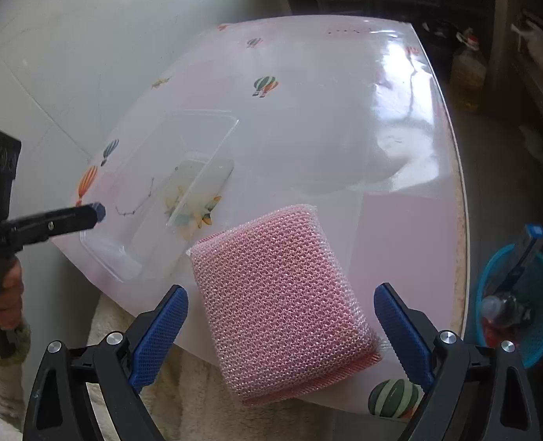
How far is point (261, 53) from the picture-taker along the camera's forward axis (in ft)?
1.212

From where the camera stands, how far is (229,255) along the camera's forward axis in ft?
0.468

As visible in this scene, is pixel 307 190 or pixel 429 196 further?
pixel 307 190

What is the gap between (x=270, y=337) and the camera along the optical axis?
0.383 ft

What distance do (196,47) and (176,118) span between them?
0.420 metres

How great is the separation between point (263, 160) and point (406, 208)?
0.456 ft

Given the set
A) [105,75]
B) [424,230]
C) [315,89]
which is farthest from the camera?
[105,75]

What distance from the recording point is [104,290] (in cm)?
23.1

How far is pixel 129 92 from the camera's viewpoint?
43.5 centimetres

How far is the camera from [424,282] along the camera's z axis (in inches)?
5.22

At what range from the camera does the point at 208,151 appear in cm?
26.8

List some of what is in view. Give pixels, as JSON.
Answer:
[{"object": "blue mesh waste basket", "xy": [527, 302]}, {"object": "pink mesh scouring sponge", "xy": [284, 302]}, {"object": "yellow oil bottle", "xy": [468, 75]}]

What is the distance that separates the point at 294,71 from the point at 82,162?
0.454 m

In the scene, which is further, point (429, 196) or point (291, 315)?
point (429, 196)

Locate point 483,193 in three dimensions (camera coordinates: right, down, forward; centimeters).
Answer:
(66.0, -8.7, 52.7)

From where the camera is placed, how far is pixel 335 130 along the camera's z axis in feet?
0.719

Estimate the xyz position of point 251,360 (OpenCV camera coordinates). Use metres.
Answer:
(-0.011, 0.074, 0.112)

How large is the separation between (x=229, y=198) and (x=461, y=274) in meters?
0.204
